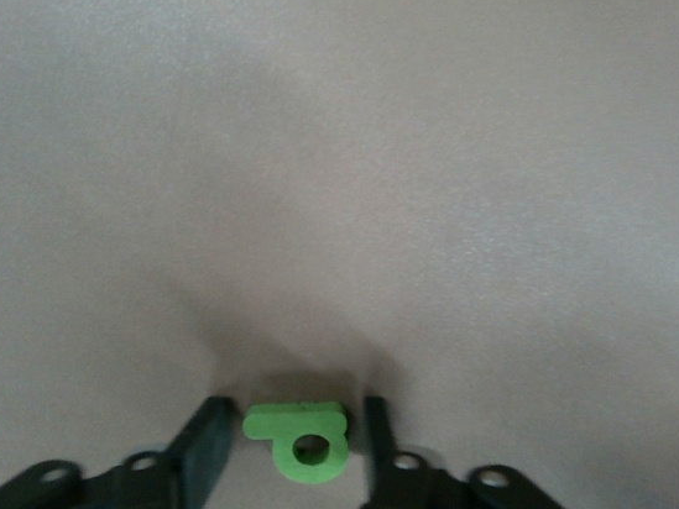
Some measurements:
point (484, 370) range from camera (metres) = 0.15
point (71, 289) camera distance (metres) = 0.14
point (340, 119) depth from viewpoint (metres) = 0.14
distance from camera to point (238, 461) (metres) = 0.15
